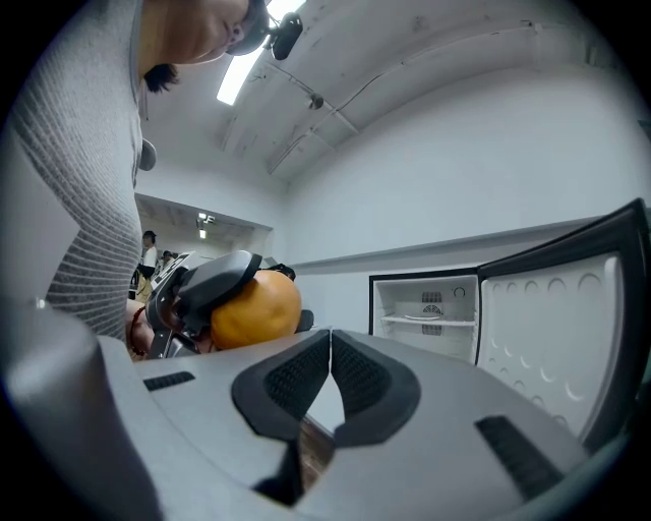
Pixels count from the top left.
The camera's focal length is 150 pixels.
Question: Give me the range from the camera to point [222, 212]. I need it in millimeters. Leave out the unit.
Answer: 2090

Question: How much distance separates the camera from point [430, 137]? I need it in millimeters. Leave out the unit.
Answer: 1014

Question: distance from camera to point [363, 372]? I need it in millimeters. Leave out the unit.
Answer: 70

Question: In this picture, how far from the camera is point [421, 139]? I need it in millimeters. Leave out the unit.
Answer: 1081

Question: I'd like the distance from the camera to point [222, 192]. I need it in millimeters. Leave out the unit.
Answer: 2102

